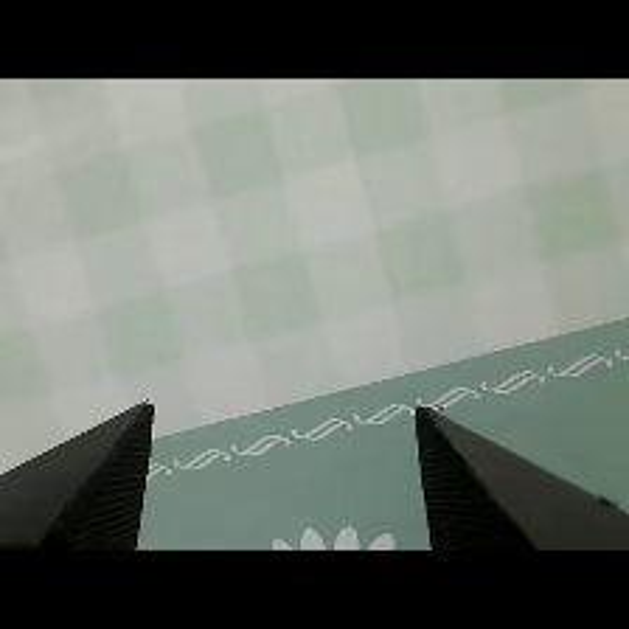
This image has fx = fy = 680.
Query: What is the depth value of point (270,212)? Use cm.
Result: roughly 35.2 centimetres
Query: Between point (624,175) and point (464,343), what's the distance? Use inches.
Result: roughly 4.5 inches
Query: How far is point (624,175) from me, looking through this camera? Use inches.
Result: roughly 13.2 inches
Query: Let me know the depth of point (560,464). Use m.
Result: roughly 0.356 metres
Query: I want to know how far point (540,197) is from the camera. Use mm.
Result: roughly 340 millimetres
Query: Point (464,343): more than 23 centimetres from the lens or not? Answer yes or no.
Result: yes
